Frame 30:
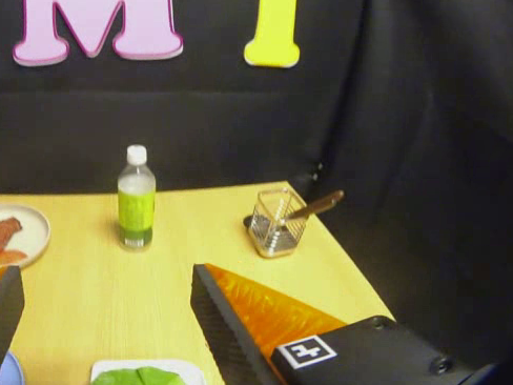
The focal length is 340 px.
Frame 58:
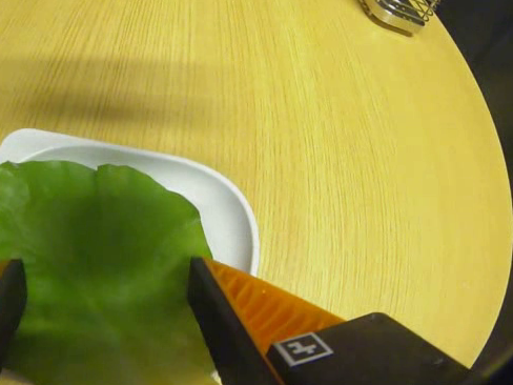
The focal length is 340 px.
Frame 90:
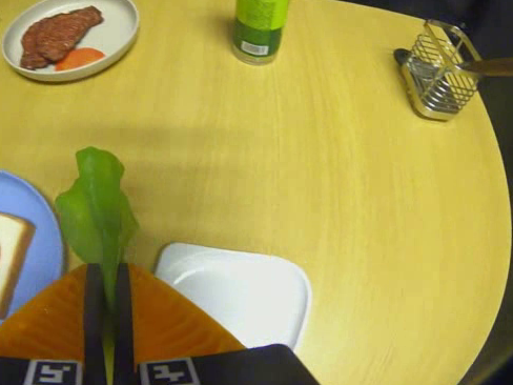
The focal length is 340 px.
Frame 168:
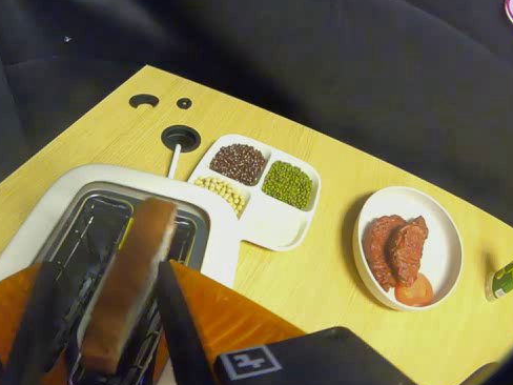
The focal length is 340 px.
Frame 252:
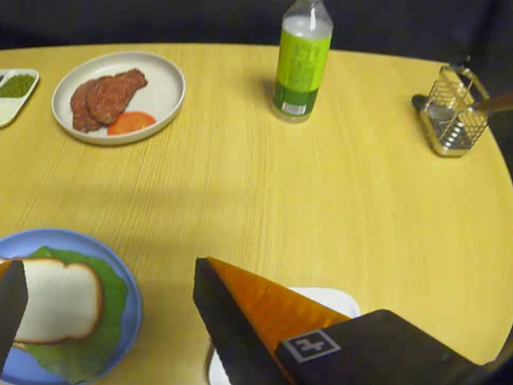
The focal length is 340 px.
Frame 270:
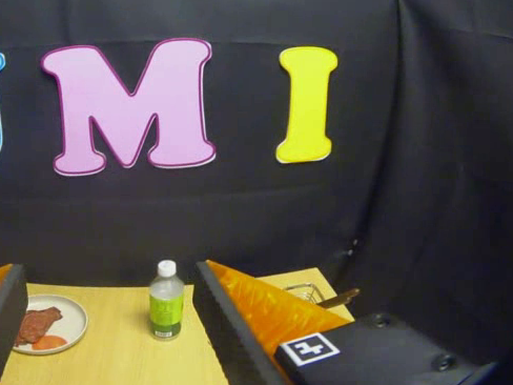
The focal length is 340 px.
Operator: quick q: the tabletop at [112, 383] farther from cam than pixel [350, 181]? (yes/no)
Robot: No
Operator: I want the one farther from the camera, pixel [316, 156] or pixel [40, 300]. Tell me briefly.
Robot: Pixel [316, 156], by depth.
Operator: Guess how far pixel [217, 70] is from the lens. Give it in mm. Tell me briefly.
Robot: Around 675 millimeters.
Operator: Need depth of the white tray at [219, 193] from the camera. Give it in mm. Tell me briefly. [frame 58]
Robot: Around 168 millimeters.
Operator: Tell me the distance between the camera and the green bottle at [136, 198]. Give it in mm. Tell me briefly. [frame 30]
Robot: About 494 millimeters.
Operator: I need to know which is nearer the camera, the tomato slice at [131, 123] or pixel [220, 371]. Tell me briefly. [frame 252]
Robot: Looks like pixel [220, 371].
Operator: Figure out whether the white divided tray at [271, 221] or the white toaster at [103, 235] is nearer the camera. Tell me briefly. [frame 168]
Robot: The white toaster is nearer.
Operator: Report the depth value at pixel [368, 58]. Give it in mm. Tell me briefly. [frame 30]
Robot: That's 864 millimeters.
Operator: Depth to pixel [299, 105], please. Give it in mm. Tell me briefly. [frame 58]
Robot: It's about 227 millimeters away.
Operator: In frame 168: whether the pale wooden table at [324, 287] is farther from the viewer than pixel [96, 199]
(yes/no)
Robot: Yes
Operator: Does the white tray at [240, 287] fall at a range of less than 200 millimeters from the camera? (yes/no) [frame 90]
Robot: No
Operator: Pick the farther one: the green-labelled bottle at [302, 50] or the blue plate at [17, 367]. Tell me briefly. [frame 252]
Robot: I think the green-labelled bottle.
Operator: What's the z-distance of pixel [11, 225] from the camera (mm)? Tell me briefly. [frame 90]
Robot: 244 millimeters from the camera.
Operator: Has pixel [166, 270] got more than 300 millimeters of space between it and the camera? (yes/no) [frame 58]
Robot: No
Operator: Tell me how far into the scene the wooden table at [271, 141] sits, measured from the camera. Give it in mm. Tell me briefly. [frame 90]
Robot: It's roughly 360 millimeters from the lens.
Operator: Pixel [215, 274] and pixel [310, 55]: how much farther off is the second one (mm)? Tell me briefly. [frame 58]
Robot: Pixel [310, 55] sits 115 millimeters further back.
